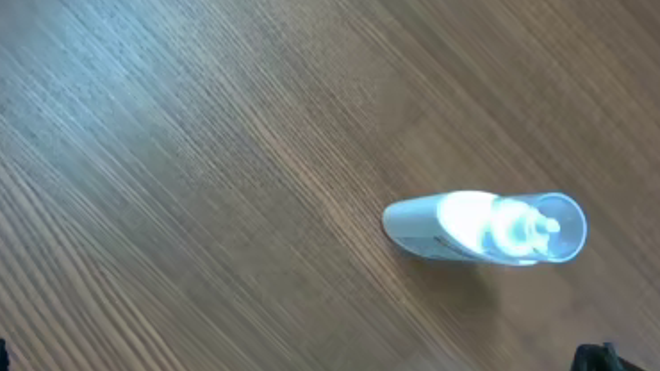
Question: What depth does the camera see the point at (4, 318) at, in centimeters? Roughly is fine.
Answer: Approx. 32 cm

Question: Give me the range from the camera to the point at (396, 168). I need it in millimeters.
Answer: Approx. 384 mm

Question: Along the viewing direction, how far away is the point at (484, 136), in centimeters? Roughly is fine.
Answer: Approx. 40 cm

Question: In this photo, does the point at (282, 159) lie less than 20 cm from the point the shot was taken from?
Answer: No

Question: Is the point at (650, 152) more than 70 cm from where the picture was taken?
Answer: No

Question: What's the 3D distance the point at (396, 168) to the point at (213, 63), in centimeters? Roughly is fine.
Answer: Approx. 14 cm

